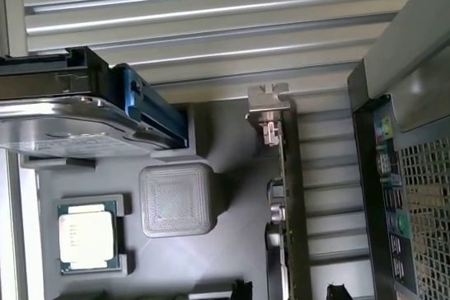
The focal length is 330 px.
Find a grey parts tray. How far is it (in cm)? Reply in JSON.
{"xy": [206, 265], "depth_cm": 26.4}
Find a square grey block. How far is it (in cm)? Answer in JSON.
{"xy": [176, 199], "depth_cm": 12.8}
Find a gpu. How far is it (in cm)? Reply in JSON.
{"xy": [284, 241], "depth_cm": 19.0}
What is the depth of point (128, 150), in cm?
22.0
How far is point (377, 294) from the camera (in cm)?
25.2
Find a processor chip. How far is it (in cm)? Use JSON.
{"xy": [86, 234], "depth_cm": 25.0}
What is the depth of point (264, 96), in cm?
14.9
